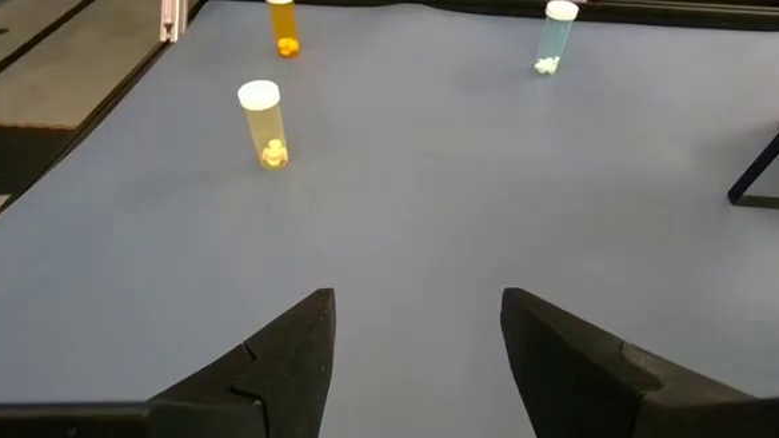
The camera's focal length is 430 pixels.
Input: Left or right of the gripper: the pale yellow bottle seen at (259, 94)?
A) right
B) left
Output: B
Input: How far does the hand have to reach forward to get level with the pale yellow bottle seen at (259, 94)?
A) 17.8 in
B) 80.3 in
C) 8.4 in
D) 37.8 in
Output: C
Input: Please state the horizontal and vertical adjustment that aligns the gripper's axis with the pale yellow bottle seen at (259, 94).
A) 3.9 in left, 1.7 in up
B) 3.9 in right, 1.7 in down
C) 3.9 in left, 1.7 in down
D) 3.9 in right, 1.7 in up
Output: A
